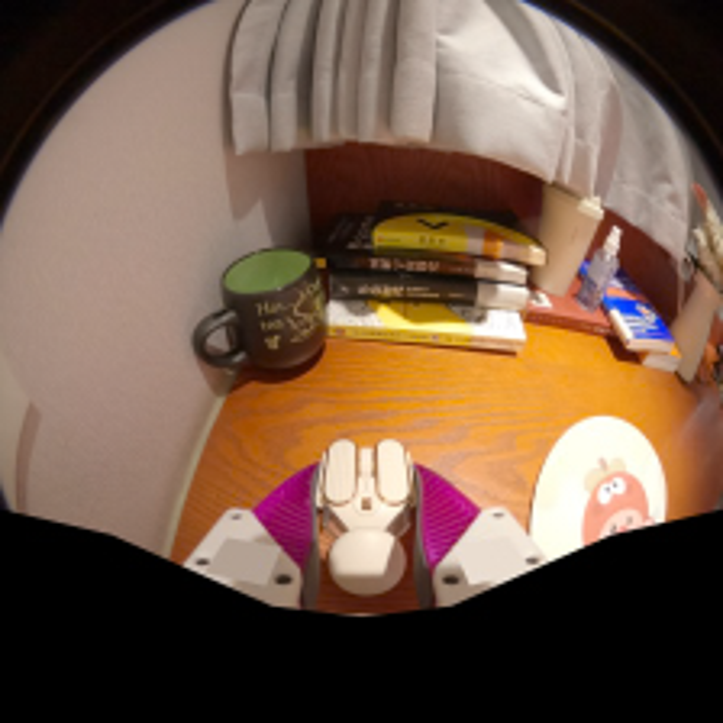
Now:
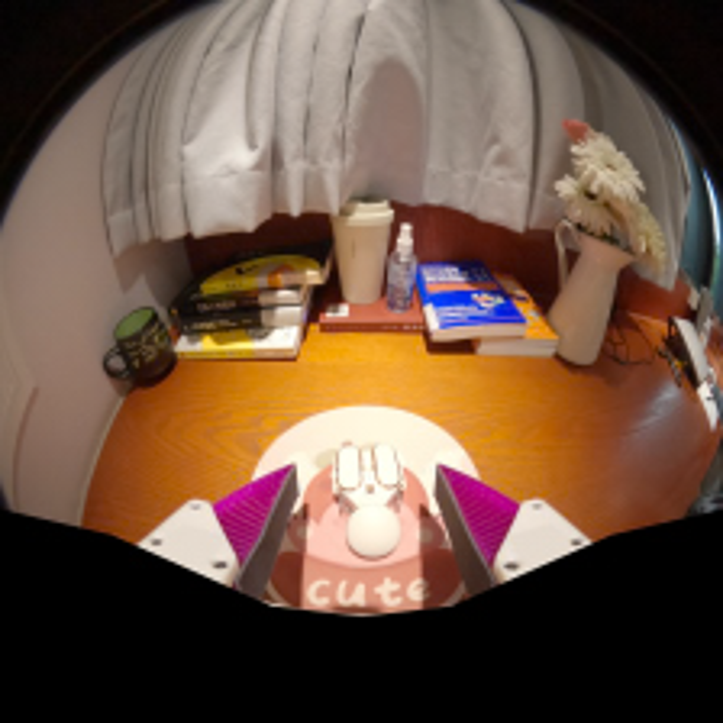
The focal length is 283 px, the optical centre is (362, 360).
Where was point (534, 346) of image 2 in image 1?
[669, 362]
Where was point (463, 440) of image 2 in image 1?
[654, 448]
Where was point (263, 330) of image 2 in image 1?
[475, 311]
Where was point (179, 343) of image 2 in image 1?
[330, 313]
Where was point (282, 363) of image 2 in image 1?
[503, 357]
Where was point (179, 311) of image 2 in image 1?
[328, 263]
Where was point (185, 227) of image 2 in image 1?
[432, 133]
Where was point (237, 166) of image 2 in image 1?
[540, 98]
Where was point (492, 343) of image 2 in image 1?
[652, 356]
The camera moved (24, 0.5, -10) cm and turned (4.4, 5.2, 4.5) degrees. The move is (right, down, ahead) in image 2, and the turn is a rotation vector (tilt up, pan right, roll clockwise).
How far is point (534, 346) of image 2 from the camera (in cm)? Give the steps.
Match in image 1: (669, 362)
Lens distortion: too large to triangulate
Depth by eye: about 38.7 cm
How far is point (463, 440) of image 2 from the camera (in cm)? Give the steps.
Match in image 1: (654, 448)
Lens distortion: too large to triangulate
Depth by eye: about 29.7 cm
